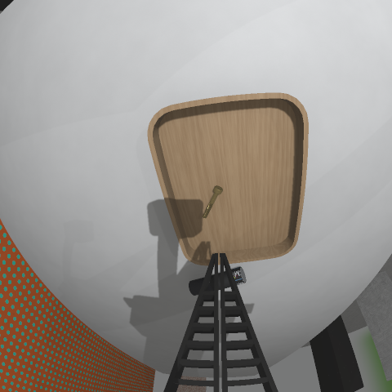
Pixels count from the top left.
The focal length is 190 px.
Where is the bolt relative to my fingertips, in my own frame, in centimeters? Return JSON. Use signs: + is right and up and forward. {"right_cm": -0.5, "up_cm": 0.5, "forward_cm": 5.8}
